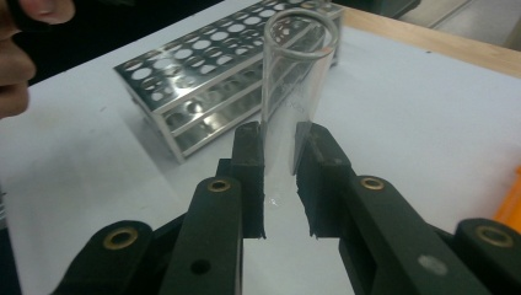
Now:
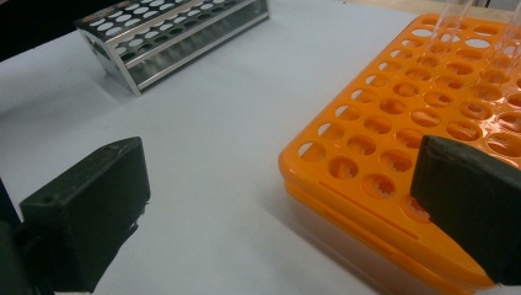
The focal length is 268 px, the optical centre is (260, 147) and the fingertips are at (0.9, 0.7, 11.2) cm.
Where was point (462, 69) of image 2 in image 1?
out of view
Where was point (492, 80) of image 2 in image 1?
out of view
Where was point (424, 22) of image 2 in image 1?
out of view
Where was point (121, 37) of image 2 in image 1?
[170, 104]
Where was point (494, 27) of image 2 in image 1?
out of view
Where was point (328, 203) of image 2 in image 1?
out of view
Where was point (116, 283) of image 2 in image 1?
out of view
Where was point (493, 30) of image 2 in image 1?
out of view
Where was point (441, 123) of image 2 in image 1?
out of view
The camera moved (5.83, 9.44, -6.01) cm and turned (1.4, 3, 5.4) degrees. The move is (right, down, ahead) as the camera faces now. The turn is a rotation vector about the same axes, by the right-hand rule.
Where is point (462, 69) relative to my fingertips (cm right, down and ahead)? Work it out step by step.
In image 1: out of view, so can't triangulate
Estimated depth ≈ 20.9 cm
Right of the camera ≈ 16.0 cm
Down from the camera ≈ -6.1 cm
Offset = (right, down, depth) - fingertips = (16.0, -6.1, 20.9) - (0.9, 0.7, 11.2) = (15.1, -6.8, 9.7) cm
Between the fingers? no
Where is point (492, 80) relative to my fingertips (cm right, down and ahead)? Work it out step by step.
In image 1: out of view, so can't triangulate
Estimated depth ≈ 19.3 cm
Right of the camera ≈ 16.9 cm
Down from the camera ≈ -4.9 cm
Offset = (right, down, depth) - fingertips = (16.9, -4.9, 19.3) - (0.9, 0.7, 11.2) = (16.0, -5.6, 8.1) cm
Between the fingers? no
